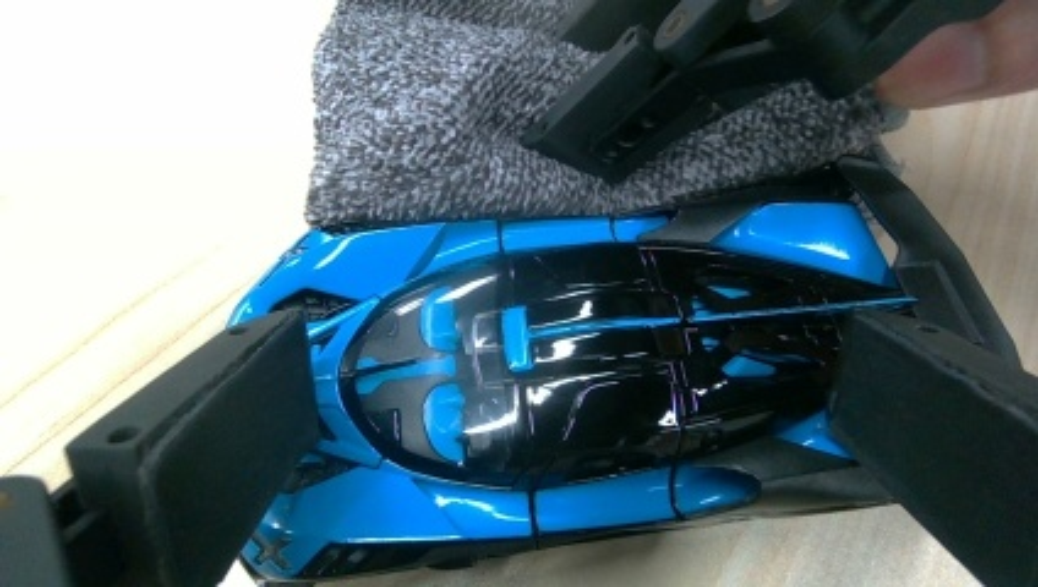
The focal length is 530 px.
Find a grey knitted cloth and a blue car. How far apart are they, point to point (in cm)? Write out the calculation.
Grey knitted cloth: at (441, 72), depth ≈ 11.7 cm
Blue car: at (574, 365), depth ≈ 8.5 cm
Difference across the image ≈ 6.6 cm
Depth difference = 11.7 - 8.5 = 3.2 cm
Total distance = √(difference across the image² + depth difference²) = √(6.6² + 3.2²) = 7.3 cm
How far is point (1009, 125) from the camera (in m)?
0.167
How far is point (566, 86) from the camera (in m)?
0.121
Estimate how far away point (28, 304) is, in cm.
12.3
